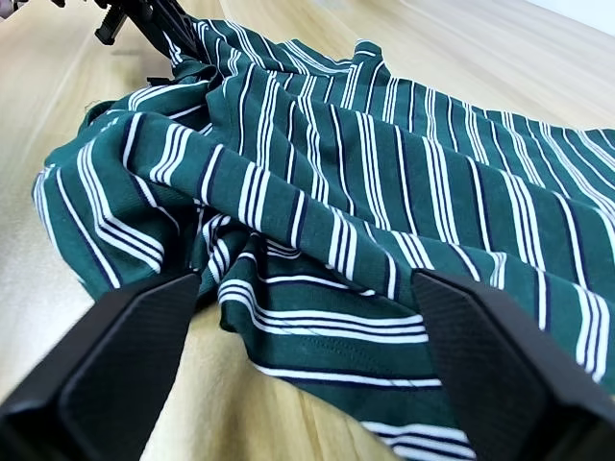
What's the depth of the striped T-shirt near (317, 212) in this frame?
roughly 4.5 inches
Can you tell me which is farther away, point (410, 319) or point (437, 206)?
point (437, 206)
need distance the striped T-shirt near (317, 212) to point (592, 372)
roughly 4.8 inches
Are the camera and point (223, 327) separated by more than 3 inches?
yes
Compute the depth of point (592, 372) in camera coordinates.
roughly 4.3 inches
Relative to the camera, is point (199, 119) nearer than point (266, 424)?
no
Does point (411, 418) fall at a range of less than 5.7 inches from the camera?
yes
